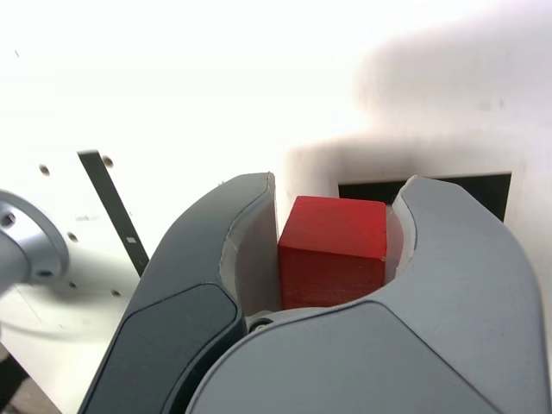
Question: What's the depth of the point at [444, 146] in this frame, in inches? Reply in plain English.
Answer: The depth of the point at [444, 146] is 7.5 inches.

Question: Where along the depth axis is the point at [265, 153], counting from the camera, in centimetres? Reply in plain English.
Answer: From the lens, the point at [265, 153] is about 21.8 centimetres away.

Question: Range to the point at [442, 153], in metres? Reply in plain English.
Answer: The range from the camera to the point at [442, 153] is 0.192 metres.

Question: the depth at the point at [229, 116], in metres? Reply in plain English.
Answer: Seen from the camera, the point at [229, 116] lies at a depth of 0.210 metres.

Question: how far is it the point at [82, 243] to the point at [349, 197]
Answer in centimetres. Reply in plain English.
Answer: From the point at [82, 243] to the point at [349, 197] it is 24.4 centimetres.

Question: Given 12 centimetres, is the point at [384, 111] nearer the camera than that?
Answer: no

